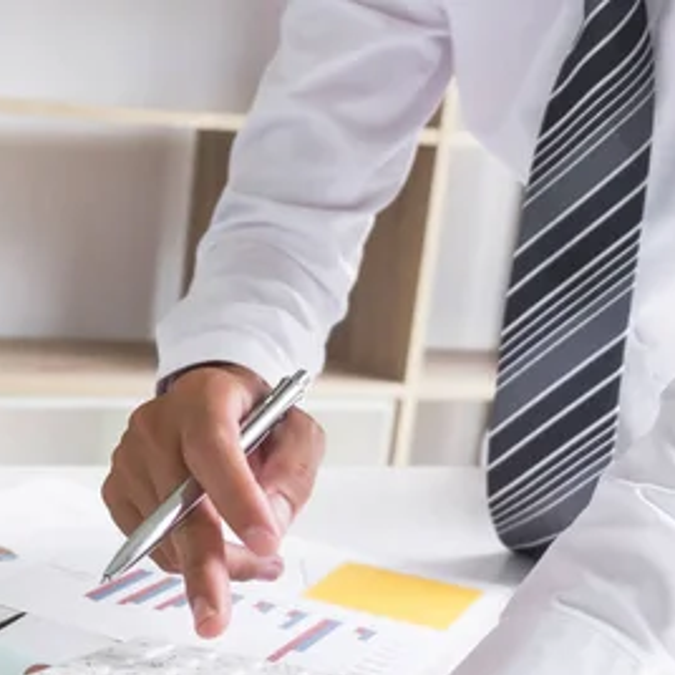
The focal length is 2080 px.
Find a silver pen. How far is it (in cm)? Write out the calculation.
Position in the image: (192, 489)
Endpoints: (104, 583), (308, 376)
Apparent size = √((308 − 104)² + (583 − 376)²) = 291 px
True size ≈ 12.9 cm
Depth = focal length × true size / apparent size = 2080 × 12.9 / 291 = 92.2 cm
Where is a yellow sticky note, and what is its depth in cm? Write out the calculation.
Position in the image: (394, 595)
Endpoints: (313, 585), (469, 605)
Apparent size = √((469 − 313)² + (605 − 585)²) = 157 px
True size ≈ 7.7 cm
Depth = focal length × true size / apparent size = 2080 × 7.7 / 157 = 102.0 cm
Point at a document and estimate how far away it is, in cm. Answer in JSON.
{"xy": [149, 600], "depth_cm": 97.9}
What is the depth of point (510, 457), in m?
1.072
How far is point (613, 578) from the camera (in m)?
0.815
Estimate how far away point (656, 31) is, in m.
1.001
